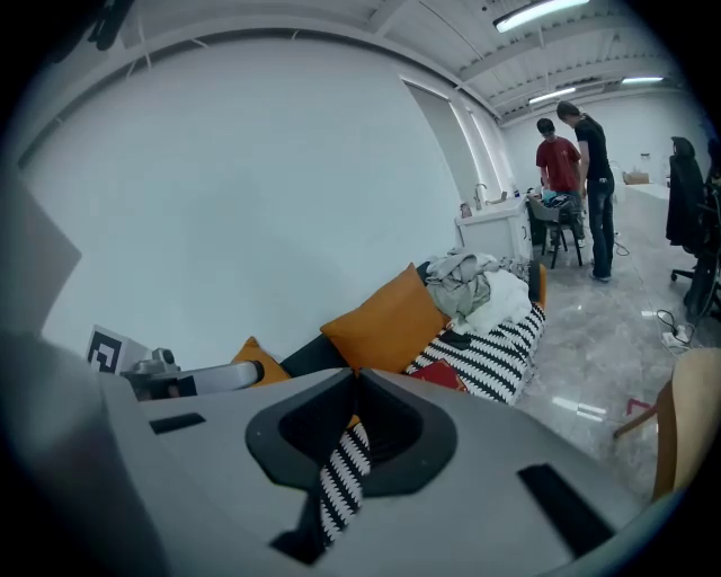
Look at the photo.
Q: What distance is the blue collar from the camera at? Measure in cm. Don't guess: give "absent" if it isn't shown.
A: absent
